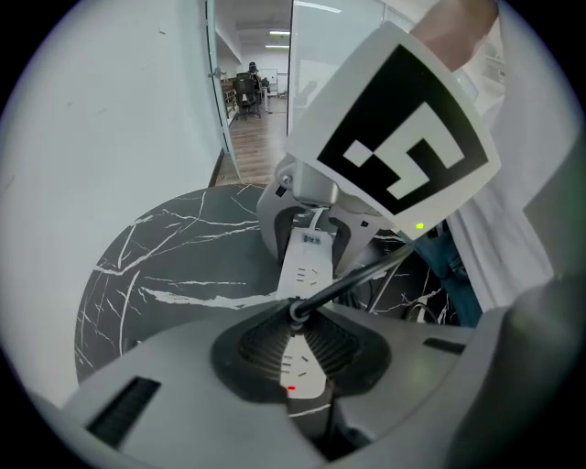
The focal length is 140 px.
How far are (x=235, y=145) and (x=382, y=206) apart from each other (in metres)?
2.25

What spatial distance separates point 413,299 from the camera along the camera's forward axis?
153 millimetres

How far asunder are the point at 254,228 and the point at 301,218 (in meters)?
0.08

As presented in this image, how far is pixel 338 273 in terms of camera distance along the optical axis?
0.16 meters

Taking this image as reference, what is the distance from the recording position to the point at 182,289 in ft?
0.49

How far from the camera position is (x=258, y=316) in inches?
2.43

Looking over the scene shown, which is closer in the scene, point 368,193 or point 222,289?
point 368,193

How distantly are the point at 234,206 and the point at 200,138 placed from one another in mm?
1241

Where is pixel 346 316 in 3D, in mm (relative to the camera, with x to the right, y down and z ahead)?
(28, 43, 63)

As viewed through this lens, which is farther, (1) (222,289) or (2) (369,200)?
(1) (222,289)

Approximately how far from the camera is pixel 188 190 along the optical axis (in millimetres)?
781

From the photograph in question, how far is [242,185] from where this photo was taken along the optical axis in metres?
0.26

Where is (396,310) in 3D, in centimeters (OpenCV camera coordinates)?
(14.1, 10.4, 14.7)

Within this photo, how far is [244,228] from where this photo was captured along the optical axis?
204 mm

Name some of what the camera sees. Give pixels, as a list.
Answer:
- small red light [291,387]

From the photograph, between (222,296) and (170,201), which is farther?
(170,201)

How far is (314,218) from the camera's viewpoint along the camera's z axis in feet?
0.66

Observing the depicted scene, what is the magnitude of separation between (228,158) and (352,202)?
191.3cm
